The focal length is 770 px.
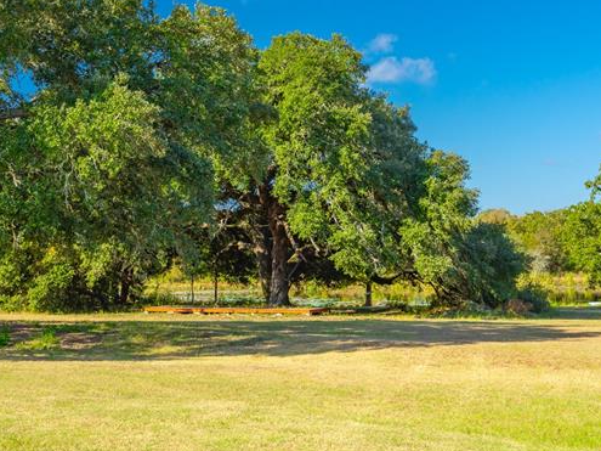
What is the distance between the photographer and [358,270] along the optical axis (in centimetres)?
3304

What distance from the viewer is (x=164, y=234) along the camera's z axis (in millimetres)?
17988

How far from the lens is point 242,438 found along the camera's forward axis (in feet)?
24.4

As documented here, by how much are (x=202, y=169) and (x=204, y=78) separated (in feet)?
8.51

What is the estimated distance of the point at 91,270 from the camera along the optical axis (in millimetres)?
28748

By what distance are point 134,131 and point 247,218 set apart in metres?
23.8

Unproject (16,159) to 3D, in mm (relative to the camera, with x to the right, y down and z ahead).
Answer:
(-5515, -1264, 14488)

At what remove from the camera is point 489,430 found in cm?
837

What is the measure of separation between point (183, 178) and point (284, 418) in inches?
370

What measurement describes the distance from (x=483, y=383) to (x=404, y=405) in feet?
8.45

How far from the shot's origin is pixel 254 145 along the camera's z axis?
24.1 m

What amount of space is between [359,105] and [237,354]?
20010mm

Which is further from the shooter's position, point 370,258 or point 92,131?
point 370,258

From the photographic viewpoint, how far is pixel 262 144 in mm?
31072

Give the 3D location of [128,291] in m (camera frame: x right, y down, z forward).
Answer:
(-7.94, 2.98, 35.15)

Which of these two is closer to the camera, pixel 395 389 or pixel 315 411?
pixel 315 411

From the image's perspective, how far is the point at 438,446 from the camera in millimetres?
7397

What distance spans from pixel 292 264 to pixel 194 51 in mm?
19433

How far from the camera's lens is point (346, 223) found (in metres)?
31.5

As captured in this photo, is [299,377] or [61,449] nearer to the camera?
[61,449]

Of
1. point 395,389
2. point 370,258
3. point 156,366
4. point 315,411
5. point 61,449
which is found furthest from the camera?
point 370,258

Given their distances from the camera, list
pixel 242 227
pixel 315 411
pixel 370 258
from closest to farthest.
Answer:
pixel 315 411 < pixel 370 258 < pixel 242 227

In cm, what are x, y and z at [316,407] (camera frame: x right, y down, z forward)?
(17, 212, 930)
